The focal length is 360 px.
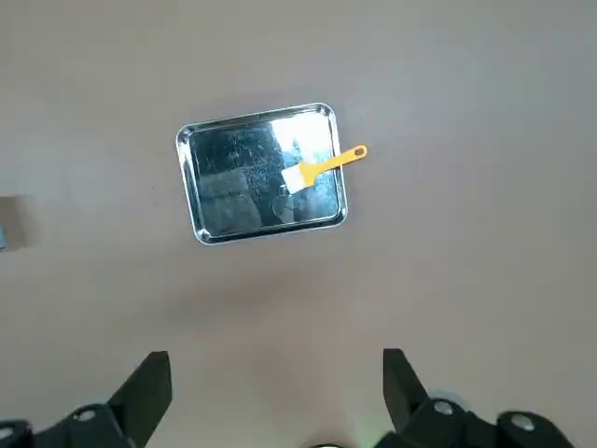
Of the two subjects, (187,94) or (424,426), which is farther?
(187,94)

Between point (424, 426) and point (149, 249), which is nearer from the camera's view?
point (424, 426)

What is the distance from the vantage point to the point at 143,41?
23.20 inches

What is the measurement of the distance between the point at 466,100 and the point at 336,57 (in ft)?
0.742

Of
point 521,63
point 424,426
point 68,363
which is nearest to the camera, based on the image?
point 424,426

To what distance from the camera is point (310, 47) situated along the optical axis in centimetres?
58.5

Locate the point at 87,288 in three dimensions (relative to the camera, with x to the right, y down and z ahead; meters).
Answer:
(-0.392, 0.117, 0.661)

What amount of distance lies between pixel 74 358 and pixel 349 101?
27.35 inches

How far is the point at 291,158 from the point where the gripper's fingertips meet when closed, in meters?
0.487

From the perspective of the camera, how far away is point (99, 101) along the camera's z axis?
0.606m

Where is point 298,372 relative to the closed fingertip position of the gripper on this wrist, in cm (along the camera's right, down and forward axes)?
(0.7, 22.2, 52.1)

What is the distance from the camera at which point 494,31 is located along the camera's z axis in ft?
1.879

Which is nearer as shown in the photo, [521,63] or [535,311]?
[521,63]

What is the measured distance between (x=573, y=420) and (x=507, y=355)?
0.603 ft

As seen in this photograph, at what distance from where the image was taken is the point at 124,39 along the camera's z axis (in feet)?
1.933

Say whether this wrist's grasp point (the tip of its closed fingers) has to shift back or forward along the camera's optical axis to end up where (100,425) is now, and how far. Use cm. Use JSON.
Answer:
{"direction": "back", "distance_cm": 6.5}

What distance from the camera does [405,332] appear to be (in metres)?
0.658

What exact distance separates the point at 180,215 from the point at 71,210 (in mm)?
197

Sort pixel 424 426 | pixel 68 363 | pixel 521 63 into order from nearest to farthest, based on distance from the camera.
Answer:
pixel 424 426 → pixel 521 63 → pixel 68 363

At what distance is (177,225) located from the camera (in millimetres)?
637

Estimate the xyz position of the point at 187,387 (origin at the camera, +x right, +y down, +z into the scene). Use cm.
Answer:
(-21.4, 31.1, 68.7)

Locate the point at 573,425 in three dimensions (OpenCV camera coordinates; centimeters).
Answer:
(51.5, 37.6, 67.8)

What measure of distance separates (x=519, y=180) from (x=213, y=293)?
568 millimetres

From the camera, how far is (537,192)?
61.1 cm

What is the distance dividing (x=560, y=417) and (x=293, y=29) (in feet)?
2.786

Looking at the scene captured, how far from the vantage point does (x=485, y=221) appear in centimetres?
62.2

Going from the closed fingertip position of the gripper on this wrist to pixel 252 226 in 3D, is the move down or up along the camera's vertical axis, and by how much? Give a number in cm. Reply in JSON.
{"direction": "up", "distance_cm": 5.3}
